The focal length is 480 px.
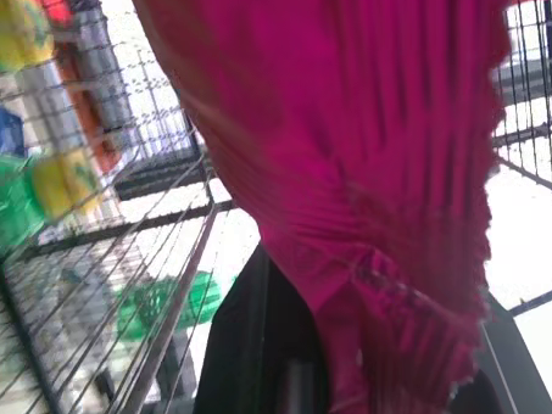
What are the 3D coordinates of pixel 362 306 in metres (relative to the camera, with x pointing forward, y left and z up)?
(0.066, -0.012, -0.014)

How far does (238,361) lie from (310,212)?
21 millimetres

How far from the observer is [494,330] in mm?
63

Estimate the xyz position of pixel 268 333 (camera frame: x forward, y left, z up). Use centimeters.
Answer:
(6.2, 0.1, -1.6)

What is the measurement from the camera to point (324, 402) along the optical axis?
69 millimetres

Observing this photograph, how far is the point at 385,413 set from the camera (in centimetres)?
6.8

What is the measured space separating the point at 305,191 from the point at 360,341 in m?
0.024

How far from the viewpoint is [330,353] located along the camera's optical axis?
6.9cm

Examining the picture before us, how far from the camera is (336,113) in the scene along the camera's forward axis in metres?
0.059

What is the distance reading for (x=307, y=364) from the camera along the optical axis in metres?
0.065

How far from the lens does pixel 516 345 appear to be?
0.205ft

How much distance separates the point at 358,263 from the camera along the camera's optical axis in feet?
0.212

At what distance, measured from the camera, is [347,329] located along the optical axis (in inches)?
2.67

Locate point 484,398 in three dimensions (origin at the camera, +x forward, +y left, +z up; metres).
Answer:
(0.061, -0.027, -0.024)
